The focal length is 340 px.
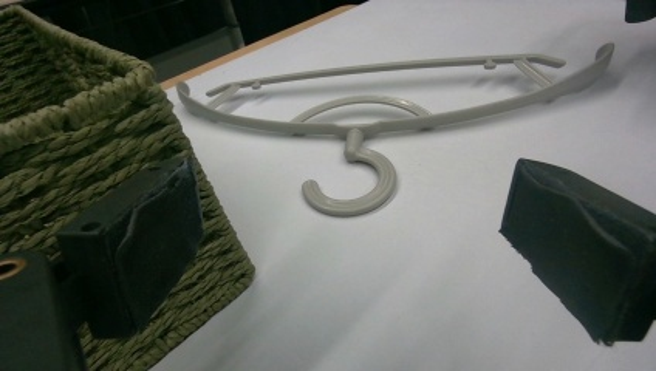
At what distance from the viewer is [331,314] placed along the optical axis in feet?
0.54

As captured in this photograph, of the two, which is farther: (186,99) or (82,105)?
(186,99)

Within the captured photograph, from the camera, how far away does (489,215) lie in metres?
0.20

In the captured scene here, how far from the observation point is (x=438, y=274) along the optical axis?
0.566 feet

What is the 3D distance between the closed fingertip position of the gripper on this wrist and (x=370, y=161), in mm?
140

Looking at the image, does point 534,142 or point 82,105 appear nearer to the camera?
point 82,105

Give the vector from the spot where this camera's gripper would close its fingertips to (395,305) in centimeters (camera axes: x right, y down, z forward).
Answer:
(2.3, 5.6, 5.2)

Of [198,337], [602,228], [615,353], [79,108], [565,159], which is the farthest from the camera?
[565,159]

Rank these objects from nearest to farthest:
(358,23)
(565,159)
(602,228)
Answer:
(602,228) < (565,159) < (358,23)

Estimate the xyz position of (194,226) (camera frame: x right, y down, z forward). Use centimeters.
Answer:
(-3.5, 1.1, 8.8)

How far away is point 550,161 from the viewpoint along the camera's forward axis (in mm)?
225

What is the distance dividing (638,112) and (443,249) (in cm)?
20.7

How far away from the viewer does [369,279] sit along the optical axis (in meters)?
0.18

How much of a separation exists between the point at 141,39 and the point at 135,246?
1790 mm

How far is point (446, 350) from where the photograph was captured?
0.472 ft

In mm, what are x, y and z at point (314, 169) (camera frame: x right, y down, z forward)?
(-10, -13, 258)

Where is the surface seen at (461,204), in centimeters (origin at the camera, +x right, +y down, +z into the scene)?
(8.2, 1.2, 20.7)

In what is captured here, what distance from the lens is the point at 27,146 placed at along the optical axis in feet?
0.32

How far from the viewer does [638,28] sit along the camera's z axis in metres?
0.37

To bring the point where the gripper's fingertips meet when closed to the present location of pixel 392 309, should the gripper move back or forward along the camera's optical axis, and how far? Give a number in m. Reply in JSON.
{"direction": "forward", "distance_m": 0.050}

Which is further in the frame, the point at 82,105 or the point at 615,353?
the point at 615,353

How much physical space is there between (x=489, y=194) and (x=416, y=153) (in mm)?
63

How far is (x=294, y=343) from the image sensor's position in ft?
0.51

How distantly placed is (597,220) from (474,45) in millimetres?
399

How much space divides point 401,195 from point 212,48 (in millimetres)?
1763

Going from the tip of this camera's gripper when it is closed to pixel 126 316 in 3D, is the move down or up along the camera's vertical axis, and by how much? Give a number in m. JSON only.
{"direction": "down", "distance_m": 0.023}

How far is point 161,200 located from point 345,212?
0.15 m
